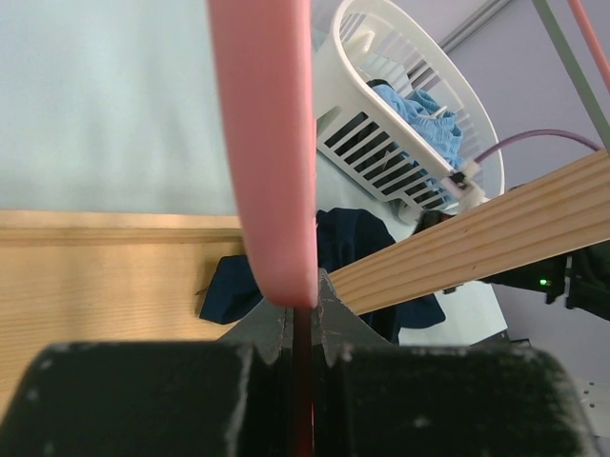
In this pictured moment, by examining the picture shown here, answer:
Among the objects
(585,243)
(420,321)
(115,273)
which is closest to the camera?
(585,243)

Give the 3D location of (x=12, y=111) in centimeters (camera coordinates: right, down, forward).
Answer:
(-29.7, -12.1, 37.1)

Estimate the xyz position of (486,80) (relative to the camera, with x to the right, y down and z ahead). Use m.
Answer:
(0.425, -0.361, 0.880)

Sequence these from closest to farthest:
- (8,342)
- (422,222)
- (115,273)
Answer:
1. (8,342)
2. (115,273)
3. (422,222)

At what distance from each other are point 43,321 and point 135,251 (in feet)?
0.338

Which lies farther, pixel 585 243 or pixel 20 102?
pixel 20 102

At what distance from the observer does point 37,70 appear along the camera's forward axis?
40.1 cm

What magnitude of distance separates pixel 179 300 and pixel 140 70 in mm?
305

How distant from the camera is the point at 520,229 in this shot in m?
0.239

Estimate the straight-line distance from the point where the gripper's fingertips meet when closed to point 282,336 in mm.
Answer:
68

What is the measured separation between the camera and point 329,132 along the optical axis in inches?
23.31

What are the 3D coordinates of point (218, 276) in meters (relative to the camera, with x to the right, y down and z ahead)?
(-0.100, 0.050, 0.416)

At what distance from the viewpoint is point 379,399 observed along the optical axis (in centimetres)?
3.1

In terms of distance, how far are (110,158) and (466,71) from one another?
85.0 cm

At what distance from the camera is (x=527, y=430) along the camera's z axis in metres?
0.030

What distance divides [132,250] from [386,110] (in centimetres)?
36.4

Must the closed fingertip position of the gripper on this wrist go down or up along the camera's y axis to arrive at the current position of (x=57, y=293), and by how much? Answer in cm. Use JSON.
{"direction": "down", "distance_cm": 3.9}

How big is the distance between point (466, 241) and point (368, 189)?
0.407 m

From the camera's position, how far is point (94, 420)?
0.101ft

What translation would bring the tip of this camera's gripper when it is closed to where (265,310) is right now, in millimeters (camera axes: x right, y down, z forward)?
(-10, 4, -50)

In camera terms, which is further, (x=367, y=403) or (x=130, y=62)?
(x=130, y=62)

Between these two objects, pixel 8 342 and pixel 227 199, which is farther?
pixel 227 199

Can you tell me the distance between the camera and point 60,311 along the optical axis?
1.097 feet

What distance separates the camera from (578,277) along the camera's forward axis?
1.232ft

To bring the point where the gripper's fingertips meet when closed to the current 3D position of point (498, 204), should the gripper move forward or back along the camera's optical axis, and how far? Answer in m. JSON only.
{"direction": "forward", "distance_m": 0.100}

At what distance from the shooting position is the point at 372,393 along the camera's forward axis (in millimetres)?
32
